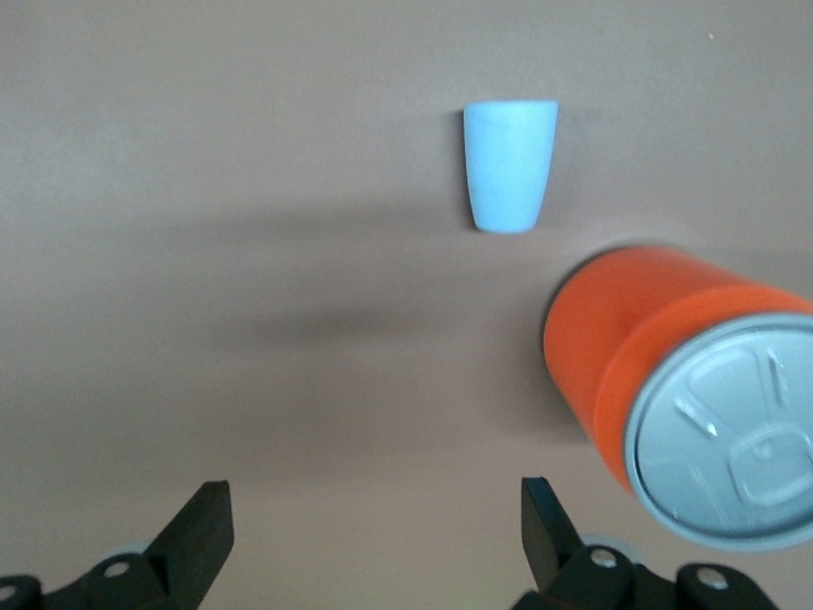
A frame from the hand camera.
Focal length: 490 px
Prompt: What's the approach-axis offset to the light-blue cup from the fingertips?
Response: 24.3 centimetres or so.

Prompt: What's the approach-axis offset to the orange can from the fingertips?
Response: 13.0 centimetres or so.

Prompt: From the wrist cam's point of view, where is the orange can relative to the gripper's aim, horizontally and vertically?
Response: Approximately 17.4 centimetres to the right and 1.3 centimetres up.

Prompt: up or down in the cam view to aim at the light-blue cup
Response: It's up.

